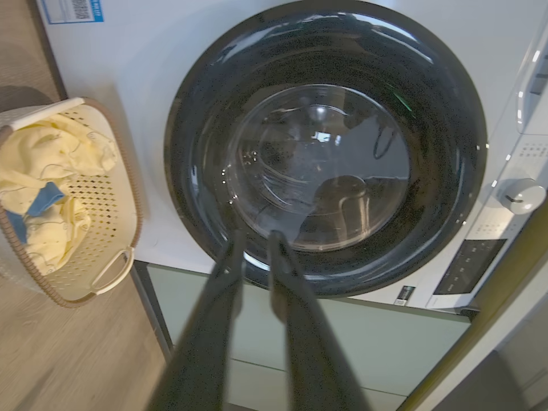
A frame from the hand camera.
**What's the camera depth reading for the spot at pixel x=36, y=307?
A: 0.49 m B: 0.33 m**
A

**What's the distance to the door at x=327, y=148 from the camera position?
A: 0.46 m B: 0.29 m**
A

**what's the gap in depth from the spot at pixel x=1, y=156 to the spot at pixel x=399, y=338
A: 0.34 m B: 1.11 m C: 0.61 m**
A

